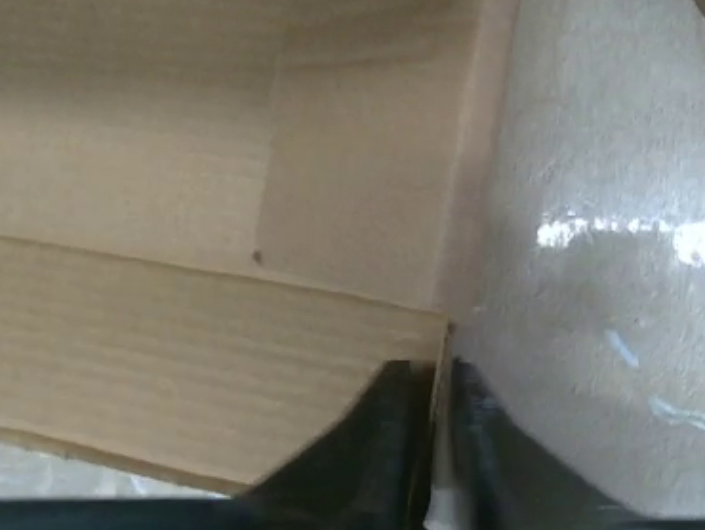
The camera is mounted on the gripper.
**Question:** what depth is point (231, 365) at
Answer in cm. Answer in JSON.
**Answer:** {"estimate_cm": 16.4}

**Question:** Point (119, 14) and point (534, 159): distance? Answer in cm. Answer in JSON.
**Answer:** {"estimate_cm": 10.3}

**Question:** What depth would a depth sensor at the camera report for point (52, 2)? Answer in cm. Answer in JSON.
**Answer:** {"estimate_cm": 18.9}

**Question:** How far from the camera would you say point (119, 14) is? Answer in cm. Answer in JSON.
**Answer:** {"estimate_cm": 18.3}

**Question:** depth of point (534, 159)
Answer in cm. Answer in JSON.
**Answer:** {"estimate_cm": 15.3}

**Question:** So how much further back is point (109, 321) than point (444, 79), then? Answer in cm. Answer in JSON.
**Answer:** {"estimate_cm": 5.9}

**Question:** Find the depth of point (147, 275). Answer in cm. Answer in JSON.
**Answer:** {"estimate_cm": 17.4}

